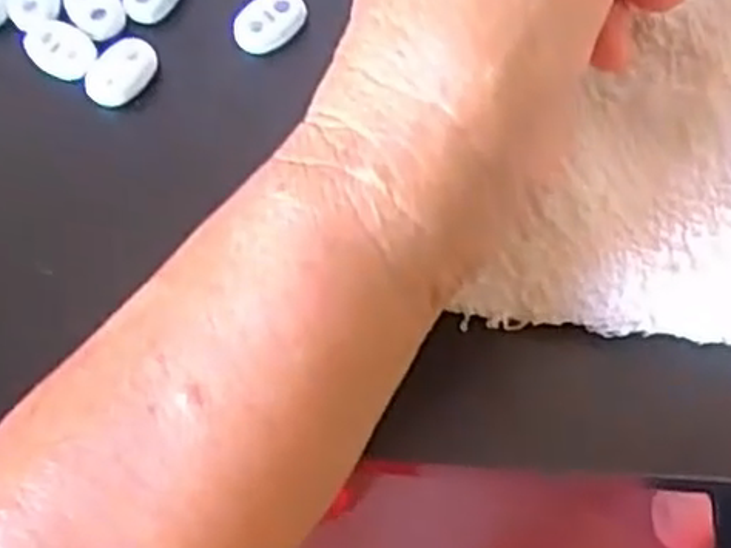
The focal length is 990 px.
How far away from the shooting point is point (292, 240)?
19.0cm

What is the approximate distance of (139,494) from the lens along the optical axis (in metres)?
0.19

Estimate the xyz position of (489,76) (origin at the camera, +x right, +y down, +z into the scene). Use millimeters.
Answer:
(23, -37, 184)

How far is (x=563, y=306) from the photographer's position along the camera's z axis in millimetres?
240

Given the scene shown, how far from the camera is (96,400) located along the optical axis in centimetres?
19.5

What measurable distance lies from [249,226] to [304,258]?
1.4cm

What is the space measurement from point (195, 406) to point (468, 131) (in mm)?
74

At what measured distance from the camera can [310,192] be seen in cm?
19.1

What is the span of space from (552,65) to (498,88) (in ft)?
0.06

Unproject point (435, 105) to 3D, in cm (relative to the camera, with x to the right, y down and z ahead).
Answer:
(1.3, -3.2, 18.7)

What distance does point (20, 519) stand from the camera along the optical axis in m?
0.19

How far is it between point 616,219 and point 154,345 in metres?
0.12

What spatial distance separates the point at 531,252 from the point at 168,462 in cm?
10.1

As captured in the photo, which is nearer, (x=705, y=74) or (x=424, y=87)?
(x=424, y=87)

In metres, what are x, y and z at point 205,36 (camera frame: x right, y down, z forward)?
(-0.048, -0.072, 0.303)

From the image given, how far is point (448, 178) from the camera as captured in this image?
191 millimetres

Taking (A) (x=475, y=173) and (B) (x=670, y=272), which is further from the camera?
(B) (x=670, y=272)

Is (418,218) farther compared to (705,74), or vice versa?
(705,74)

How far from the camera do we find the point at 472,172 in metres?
0.19

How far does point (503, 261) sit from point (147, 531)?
105 mm

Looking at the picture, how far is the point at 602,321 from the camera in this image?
0.789 feet
